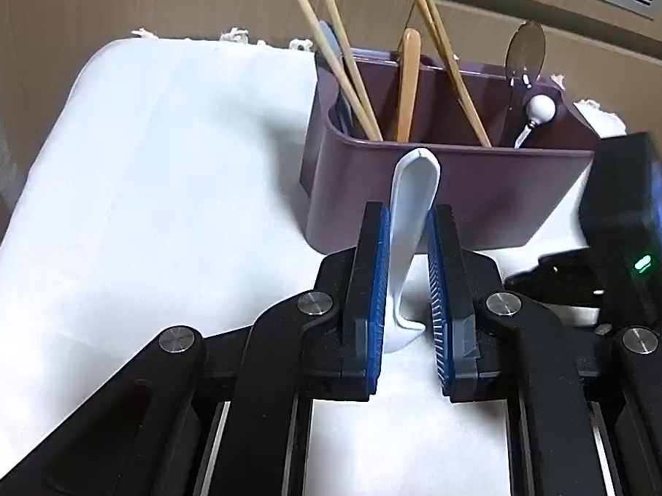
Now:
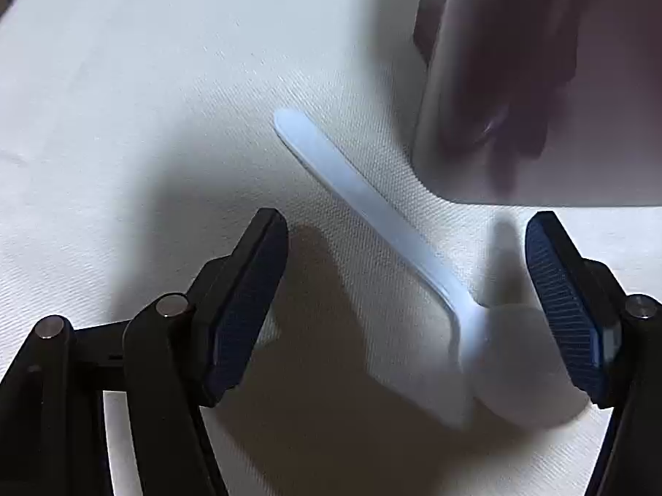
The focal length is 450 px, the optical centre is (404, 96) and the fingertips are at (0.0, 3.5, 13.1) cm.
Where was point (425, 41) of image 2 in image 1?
[306, 184]
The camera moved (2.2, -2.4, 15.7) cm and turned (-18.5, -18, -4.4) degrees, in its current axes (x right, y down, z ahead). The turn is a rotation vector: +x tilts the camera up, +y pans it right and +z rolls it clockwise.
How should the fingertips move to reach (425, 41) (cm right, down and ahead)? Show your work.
In image 1: (306, 184)
Lens distortion: too large to triangulate
Estimated depth ≈ 15.7 cm
Right of the camera = (x − centre x) × depth / focal length = (425 − 404) × 15.7 / 450 = 0.7 cm
Down from the camera = (y − centre y) × depth / focal length = (41 − 96) × 15.7 / 450 = -1.9 cm
From the fingertips = (right, down, depth) − fingertips = (0.7, -1.9, 15.7) − (0.0, 3.5, 13.1) = (0.7, -5.4, 2.6) cm
Is that point where the fingertips would close? no
